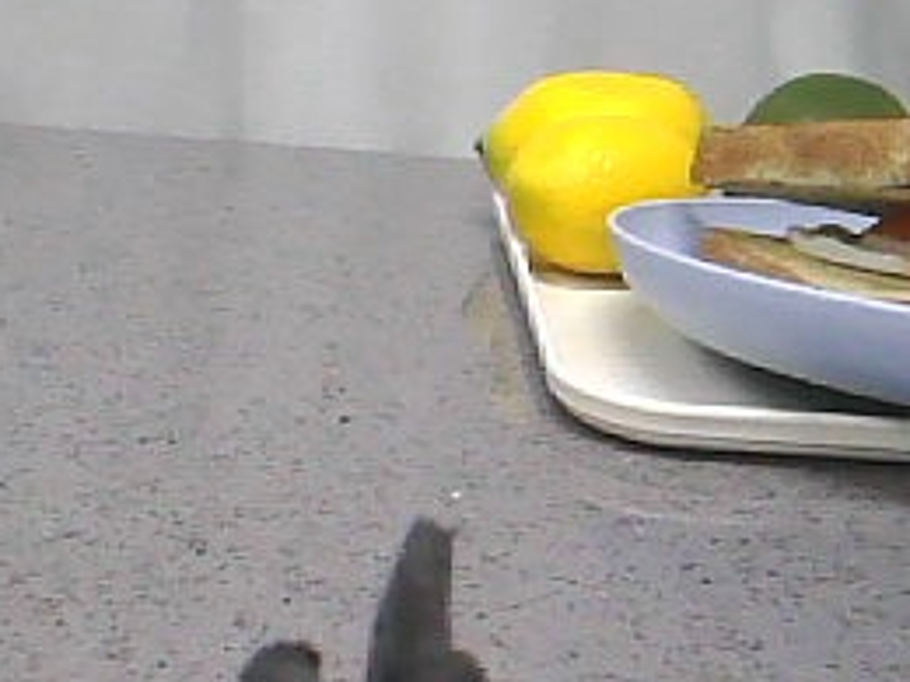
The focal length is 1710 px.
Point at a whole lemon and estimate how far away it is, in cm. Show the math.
Pixel: (593, 162)
Edge pixels: (505, 194), (698, 194)
Span in the image = 698 - 505 = 193 px
True span ≈ 6.5 cm
Distance = focal length · true span / span in the image = 1710 · 6.5 / 193 = 57.6 cm
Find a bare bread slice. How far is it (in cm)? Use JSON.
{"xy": [841, 162], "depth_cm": 48.0}
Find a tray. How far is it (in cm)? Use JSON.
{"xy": [614, 396], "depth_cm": 45.7}
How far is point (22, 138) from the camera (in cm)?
76.5
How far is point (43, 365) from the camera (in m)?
0.486
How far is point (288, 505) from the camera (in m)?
0.408
